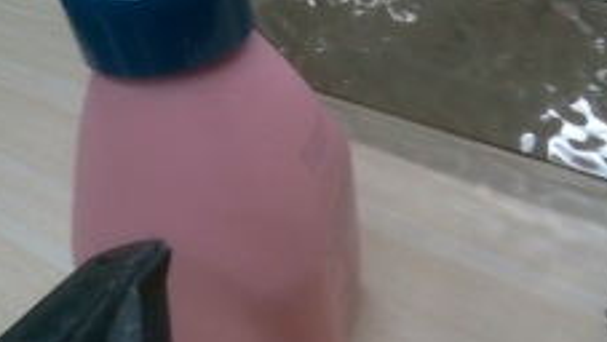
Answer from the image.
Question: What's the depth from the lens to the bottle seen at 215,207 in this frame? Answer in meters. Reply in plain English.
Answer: The distance from the camera to the bottle seen at 215,207 is 0.129 meters.

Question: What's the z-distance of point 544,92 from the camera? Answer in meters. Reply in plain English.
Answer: Point 544,92 sits 0.231 meters from the camera.

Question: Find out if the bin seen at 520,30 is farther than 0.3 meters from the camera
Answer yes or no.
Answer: no

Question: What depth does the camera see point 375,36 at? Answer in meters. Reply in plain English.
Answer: From the viewpoint of this photo, point 375,36 is 0.267 meters away.

